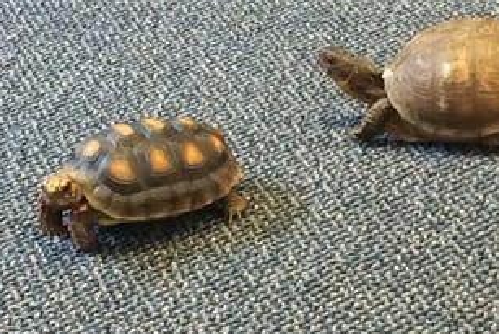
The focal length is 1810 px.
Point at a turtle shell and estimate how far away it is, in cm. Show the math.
Pixel: (155, 168)
Endpoints: (69, 173), (236, 162)
Size in pixels = sqrt((236 - 69)^2 + (173 - 162)^2) = 167 px
Actual size ≈ 12.3 cm
Distance = focal length * actual size / size in pixels = 1810 * 12.3 / 167 = 133.3 cm
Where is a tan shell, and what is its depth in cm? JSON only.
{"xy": [472, 79], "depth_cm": 138.2}
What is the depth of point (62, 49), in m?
1.55
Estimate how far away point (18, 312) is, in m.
1.31
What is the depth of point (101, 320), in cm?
129.8
